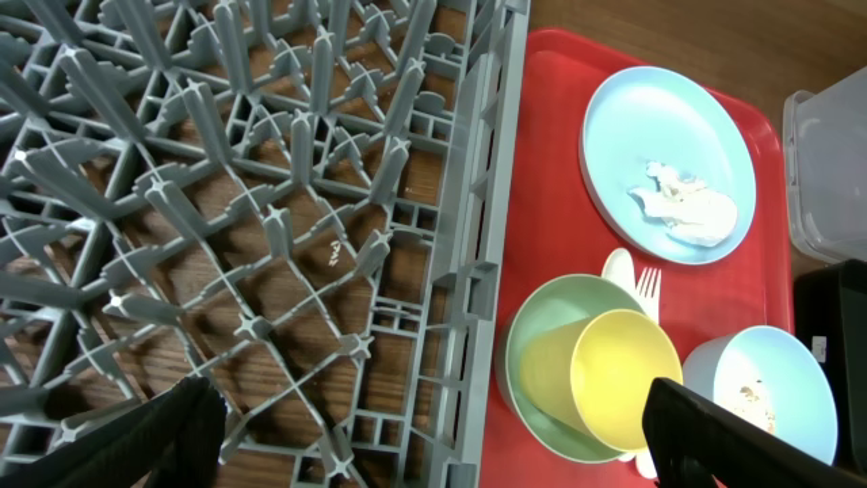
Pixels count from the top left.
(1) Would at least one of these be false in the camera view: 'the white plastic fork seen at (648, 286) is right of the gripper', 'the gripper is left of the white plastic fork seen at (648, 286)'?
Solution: No.
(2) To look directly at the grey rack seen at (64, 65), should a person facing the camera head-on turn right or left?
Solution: Right.
